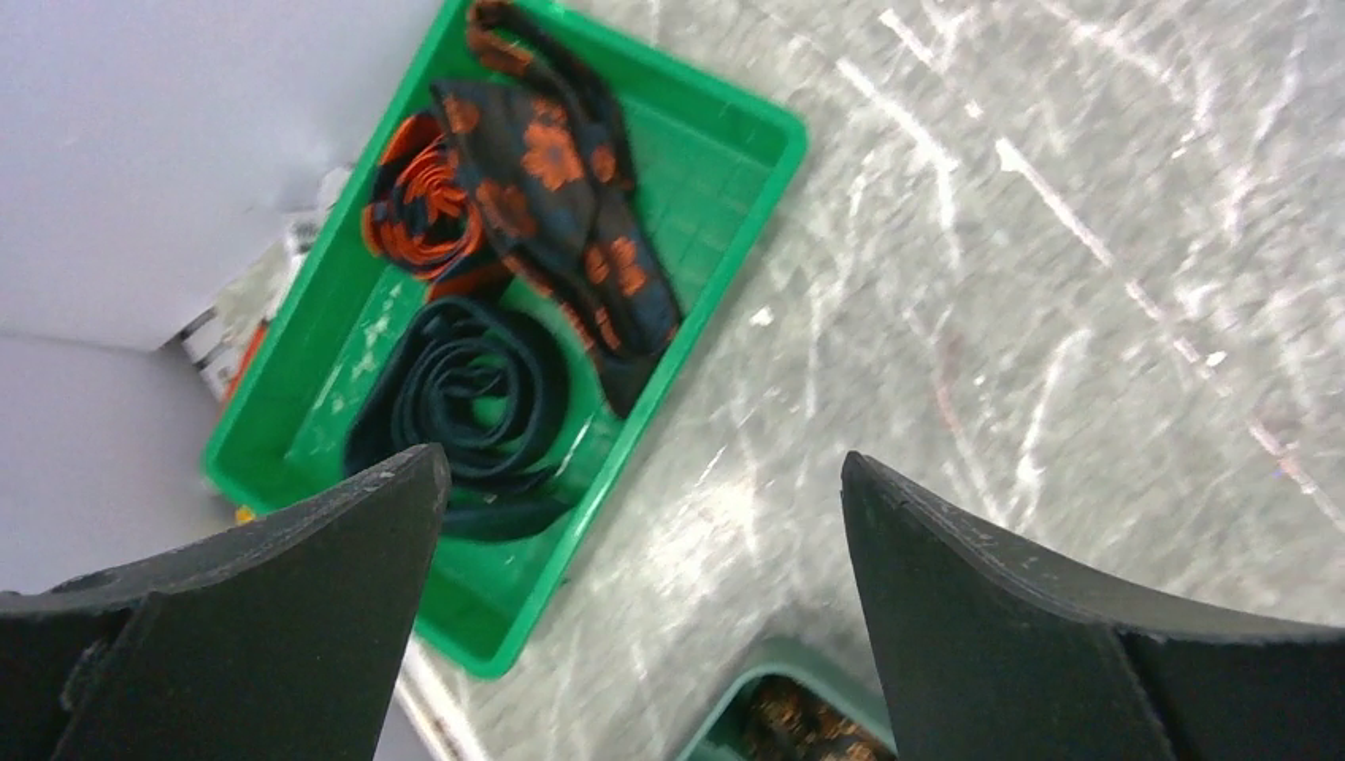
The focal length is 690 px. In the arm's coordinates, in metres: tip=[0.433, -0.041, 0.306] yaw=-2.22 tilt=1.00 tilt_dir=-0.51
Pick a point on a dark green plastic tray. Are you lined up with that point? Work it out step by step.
Dark green plastic tray: at (720, 143)
Spot straight below the gripper: (754, 457)
Offset right in the picture ≈ -0.020 m
Offset up in the picture ≈ 0.202 m
Picture right, in the arm's axes = (cos(yaw), sin(yaw)) = (cos(-2.22), sin(-2.22)) = (-0.605, -0.797)
Picture up, in the arm's axes = (-sin(yaw), cos(yaw)) = (0.797, -0.605)
Move = offset right × picture right + offset up × picture up = -0.020 × (-0.605, -0.797) + 0.202 × (0.797, -0.605) = (0.173, -0.106) m
Goal = tip + move = (0.433, -0.041) + (0.173, -0.106) = (0.606, -0.147) m
Length of the move = √(0.173² + (-0.106)²) = 0.203 m
Lined up (within 0.02 m)? 0.203 ≥ 0.02, so no
